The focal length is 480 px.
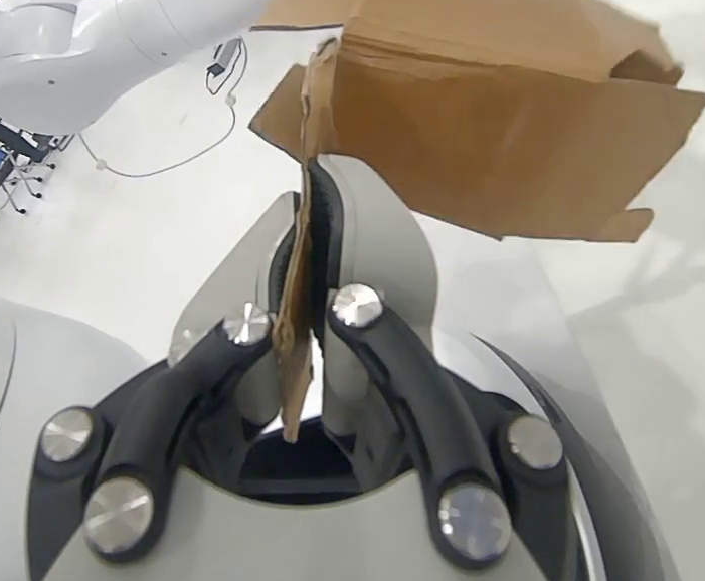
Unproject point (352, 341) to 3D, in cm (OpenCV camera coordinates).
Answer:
(0.1, 0.8, 8.5)

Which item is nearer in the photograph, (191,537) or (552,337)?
(191,537)

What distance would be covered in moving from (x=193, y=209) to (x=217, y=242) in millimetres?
395

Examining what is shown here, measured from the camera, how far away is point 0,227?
4281 millimetres

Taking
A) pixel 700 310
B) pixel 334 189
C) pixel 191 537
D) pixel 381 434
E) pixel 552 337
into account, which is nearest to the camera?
pixel 191 537

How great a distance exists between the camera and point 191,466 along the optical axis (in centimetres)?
7.4

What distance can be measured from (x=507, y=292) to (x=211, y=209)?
2212mm

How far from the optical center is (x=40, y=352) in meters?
0.311

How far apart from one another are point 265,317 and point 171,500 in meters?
0.031

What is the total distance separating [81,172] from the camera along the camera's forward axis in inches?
156.39

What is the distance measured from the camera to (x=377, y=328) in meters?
0.085

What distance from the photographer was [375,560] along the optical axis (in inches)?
2.47

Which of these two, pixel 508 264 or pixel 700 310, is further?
pixel 508 264

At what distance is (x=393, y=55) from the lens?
4.87 inches

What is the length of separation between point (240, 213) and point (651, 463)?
2098 millimetres

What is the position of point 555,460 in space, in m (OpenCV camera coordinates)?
(0.028, 0.023, 0.076)

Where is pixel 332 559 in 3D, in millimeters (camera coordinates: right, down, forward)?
(-2, 31, 62)

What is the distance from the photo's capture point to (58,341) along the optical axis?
33.0cm

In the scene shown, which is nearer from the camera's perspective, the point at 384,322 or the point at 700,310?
the point at 384,322

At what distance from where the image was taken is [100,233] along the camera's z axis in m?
3.171

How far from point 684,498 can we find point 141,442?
26.6 centimetres

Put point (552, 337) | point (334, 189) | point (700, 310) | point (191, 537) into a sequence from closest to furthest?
point (191, 537) < point (334, 189) < point (700, 310) < point (552, 337)
